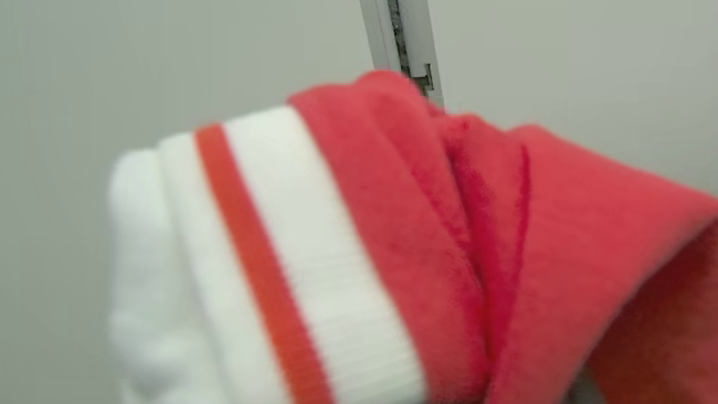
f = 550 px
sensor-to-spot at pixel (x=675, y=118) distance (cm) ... 71.2
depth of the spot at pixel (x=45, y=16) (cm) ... 61.1
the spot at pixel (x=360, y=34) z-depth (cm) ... 64.5
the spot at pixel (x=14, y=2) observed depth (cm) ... 60.4
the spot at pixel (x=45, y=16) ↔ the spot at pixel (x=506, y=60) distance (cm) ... 49.0
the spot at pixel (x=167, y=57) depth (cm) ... 63.6
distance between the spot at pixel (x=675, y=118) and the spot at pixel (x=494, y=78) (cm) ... 29.4
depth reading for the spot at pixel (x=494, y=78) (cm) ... 67.2
